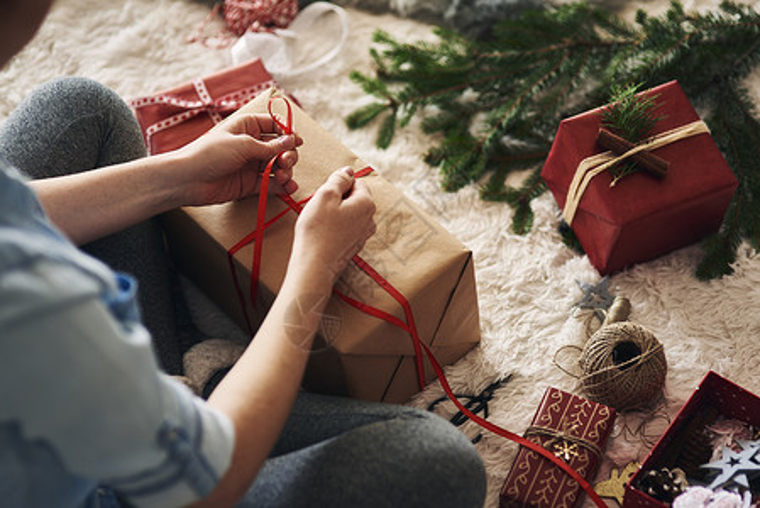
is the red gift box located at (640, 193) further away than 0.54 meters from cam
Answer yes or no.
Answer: yes
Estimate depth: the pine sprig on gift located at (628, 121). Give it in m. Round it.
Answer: 1.3 meters
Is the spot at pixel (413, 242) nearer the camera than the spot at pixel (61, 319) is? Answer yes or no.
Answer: no
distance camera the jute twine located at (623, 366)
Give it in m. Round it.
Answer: 1.2 meters
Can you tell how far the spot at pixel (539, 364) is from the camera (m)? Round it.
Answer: 1.3 meters
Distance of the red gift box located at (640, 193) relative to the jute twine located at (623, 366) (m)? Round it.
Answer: 0.2 meters
